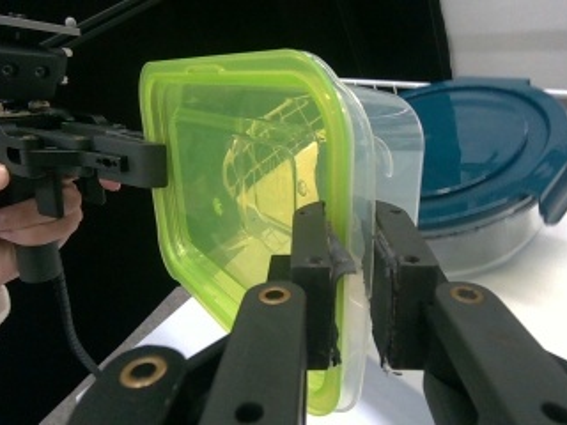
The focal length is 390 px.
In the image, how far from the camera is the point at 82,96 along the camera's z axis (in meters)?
1.05

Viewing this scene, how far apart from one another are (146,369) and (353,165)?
60 mm

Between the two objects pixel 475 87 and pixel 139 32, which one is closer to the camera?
pixel 475 87

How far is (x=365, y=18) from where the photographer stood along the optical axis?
4.465 ft

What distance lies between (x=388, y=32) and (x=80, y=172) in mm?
1353

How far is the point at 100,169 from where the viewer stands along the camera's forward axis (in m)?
0.20

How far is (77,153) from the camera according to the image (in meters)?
0.20

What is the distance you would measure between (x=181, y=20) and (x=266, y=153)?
3.816 ft

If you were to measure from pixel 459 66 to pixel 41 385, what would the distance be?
2.08 metres

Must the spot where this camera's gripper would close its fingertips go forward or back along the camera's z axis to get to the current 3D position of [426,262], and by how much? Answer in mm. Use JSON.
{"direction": "back", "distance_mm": 39}

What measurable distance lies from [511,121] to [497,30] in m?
1.66

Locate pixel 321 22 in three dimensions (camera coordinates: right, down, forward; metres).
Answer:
(0.141, -0.695, 1.393)

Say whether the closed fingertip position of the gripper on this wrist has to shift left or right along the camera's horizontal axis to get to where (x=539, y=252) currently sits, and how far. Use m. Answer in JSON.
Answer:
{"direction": "right", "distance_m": 0.133}

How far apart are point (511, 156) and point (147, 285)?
1.35 metres

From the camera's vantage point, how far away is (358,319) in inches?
3.67

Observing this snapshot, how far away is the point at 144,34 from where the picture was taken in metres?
1.10

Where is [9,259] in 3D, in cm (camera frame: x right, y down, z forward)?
(-17.8, 3.1, 26.5)

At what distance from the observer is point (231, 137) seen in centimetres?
18.1

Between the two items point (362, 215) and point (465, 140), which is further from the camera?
point (465, 140)

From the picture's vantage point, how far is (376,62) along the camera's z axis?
144.8cm

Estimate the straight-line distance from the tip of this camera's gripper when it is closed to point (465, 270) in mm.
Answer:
143

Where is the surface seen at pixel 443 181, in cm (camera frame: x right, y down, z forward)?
(8.8, -1.7, 20.4)

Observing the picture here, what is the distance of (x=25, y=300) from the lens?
1162 mm

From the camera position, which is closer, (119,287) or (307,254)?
(307,254)

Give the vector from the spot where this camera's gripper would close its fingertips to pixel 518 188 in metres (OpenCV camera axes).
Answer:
(0.094, -0.018, 0.064)

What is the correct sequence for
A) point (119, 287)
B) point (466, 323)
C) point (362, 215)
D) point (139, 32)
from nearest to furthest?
1. point (466, 323)
2. point (362, 215)
3. point (139, 32)
4. point (119, 287)

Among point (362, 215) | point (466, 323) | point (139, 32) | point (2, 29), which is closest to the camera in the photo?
point (466, 323)
